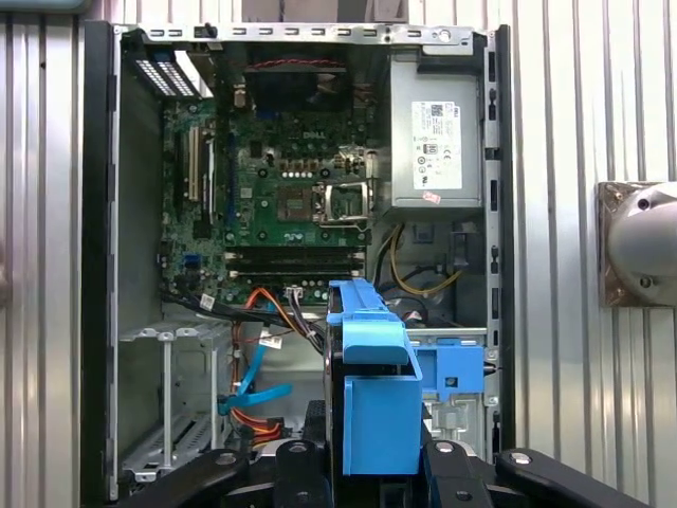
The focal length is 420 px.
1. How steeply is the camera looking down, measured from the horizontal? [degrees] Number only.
87
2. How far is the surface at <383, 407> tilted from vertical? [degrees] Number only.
86
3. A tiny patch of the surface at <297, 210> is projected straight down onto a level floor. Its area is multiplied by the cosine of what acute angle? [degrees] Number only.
1
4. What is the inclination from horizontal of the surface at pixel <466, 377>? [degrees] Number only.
0
